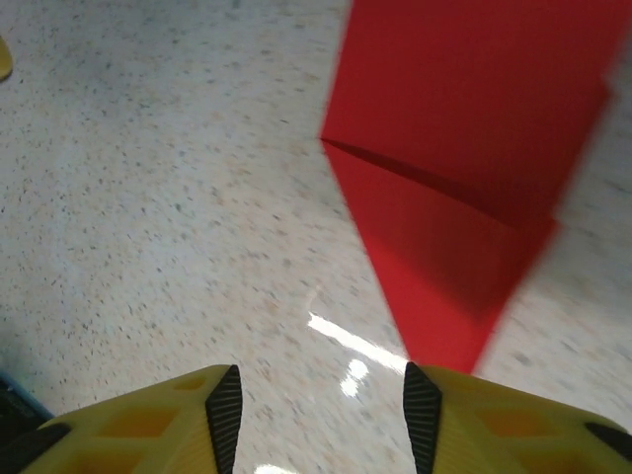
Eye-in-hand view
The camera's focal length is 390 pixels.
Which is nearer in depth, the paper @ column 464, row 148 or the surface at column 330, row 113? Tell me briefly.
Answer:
Looks like the paper @ column 464, row 148.
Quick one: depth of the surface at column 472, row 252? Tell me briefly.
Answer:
0.145 m or so.
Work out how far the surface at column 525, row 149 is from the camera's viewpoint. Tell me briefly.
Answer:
Close to 0.134 m.
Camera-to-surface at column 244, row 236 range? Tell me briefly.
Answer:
Close to 0.192 m.
